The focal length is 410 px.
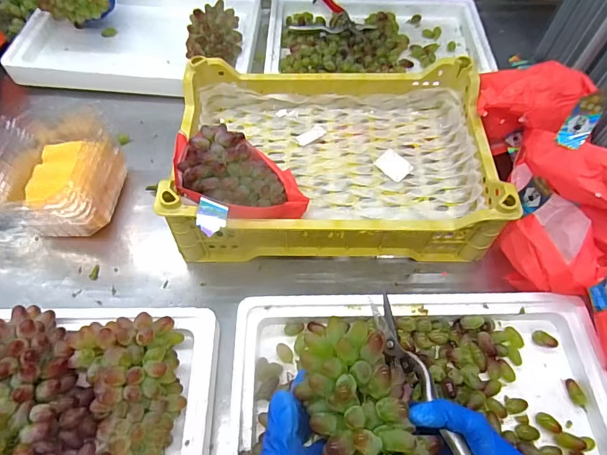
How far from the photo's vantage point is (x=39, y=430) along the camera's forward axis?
1.334 feet

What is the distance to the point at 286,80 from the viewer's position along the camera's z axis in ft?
2.218

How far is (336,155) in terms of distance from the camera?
0.652 metres

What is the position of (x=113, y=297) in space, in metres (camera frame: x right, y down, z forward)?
(-0.264, 0.098, 0.573)

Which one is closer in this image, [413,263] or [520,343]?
[520,343]

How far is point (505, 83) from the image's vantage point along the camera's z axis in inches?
24.22

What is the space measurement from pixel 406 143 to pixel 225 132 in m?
0.300

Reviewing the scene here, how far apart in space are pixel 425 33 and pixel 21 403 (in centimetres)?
94.2

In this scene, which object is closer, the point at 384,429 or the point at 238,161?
the point at 384,429

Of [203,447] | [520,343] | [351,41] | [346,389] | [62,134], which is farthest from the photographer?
[351,41]

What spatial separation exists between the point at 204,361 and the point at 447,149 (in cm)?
48.2

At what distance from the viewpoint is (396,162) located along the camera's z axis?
2.082ft

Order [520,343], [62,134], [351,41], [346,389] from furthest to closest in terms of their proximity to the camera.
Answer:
[351,41]
[62,134]
[520,343]
[346,389]

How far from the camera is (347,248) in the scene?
1.950ft

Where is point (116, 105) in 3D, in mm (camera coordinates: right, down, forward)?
(-348, -227, 762)

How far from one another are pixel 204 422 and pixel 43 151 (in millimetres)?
487

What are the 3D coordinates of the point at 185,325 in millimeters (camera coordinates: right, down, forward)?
(-147, 122, 514)

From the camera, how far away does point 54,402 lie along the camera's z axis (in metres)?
0.429

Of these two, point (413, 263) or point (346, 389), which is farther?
point (413, 263)

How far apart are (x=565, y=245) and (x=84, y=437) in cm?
65.4

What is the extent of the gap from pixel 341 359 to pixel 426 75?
1.727 feet

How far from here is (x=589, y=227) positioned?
554 millimetres

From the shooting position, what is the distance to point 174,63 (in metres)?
0.815
